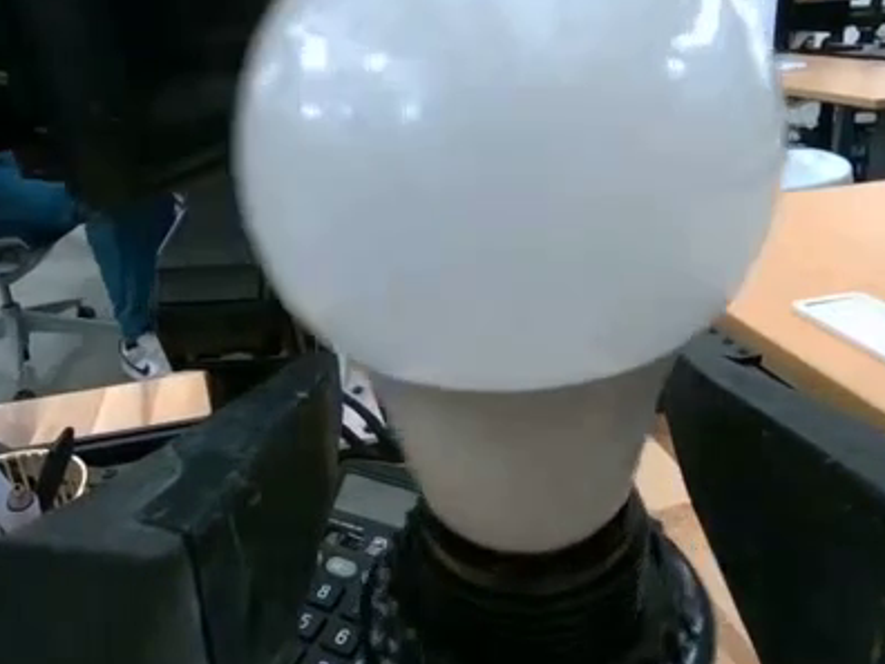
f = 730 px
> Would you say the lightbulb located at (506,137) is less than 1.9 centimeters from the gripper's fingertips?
no
